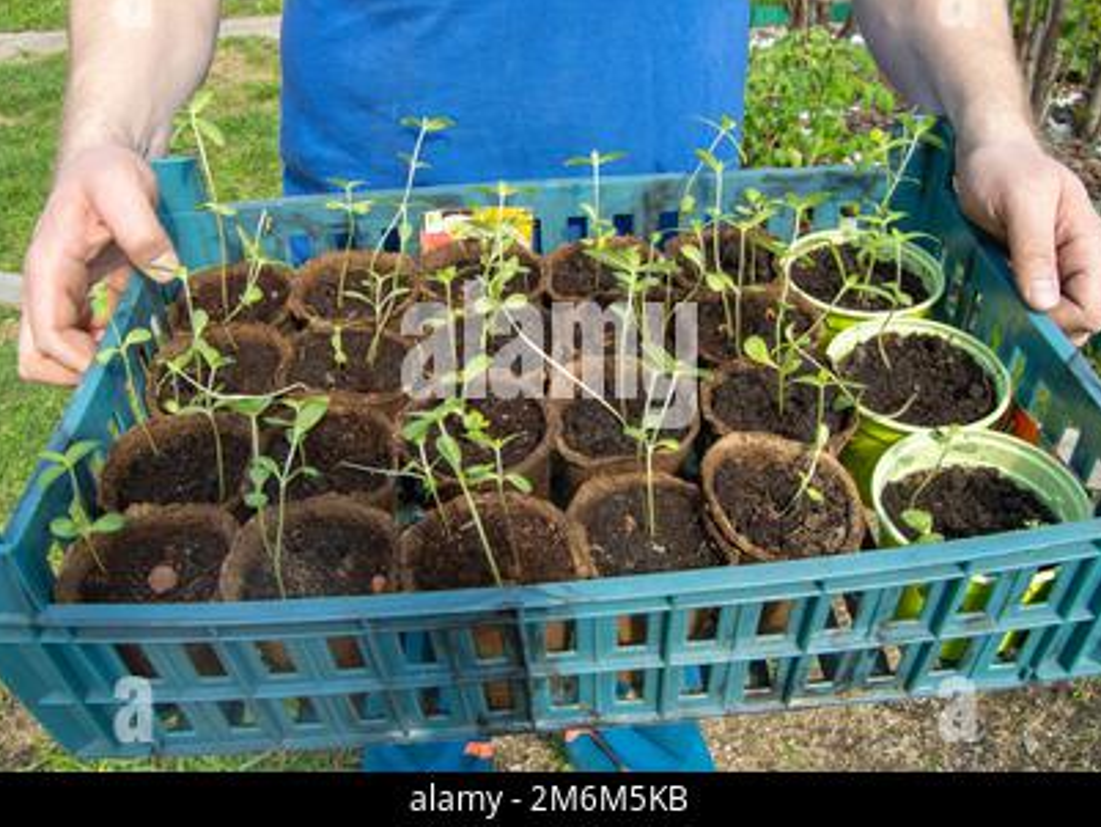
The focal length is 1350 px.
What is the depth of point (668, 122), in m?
0.745
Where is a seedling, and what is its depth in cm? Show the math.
Pixel: (204, 163)
Edges: (196, 94), (229, 309)
Size in pixels = √((229 − 196)² + (309 − 94)²) = 218 px
Actual size ≈ 11.0 cm
Depth = focal length × actual size ÷ size in pixels = 1350 × 11.0 ÷ 218 = 68.1 cm
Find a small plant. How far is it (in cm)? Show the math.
Pixel: (284, 468)
Edges: (281, 594), (295, 399)
Size in pixels = √((295 − 281)² + (594 − 399)²) = 196 px
Actual size ≈ 8.5 cm
Depth = focal length × actual size ÷ size in pixels = 1350 × 8.5 ÷ 196 = 58.5 cm
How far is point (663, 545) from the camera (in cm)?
61.9
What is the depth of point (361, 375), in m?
0.716
